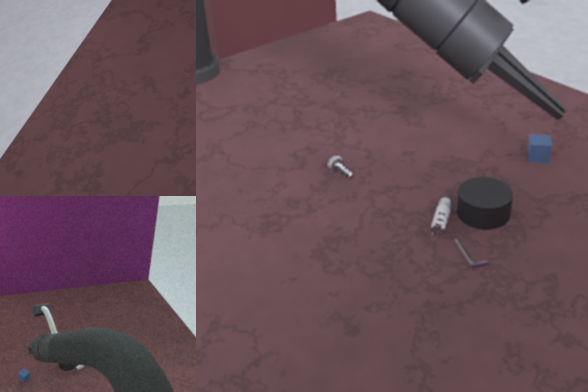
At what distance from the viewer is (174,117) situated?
271 mm

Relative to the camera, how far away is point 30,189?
0.903ft

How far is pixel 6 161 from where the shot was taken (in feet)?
1.029

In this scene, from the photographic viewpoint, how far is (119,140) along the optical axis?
0.276 m

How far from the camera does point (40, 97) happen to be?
177.0 centimetres

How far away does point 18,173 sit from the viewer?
0.295 m

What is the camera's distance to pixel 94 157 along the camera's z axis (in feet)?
0.896
